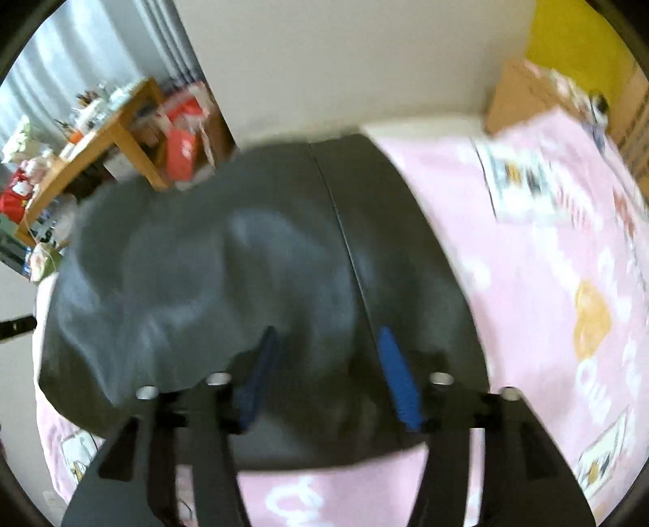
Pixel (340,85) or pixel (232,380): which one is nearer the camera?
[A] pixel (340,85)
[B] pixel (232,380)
B
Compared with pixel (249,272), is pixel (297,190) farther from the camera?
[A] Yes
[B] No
A
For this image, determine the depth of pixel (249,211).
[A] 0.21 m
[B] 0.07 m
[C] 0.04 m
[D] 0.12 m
A
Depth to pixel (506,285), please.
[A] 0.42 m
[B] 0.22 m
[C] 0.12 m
B
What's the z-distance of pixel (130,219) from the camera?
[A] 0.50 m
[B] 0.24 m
B
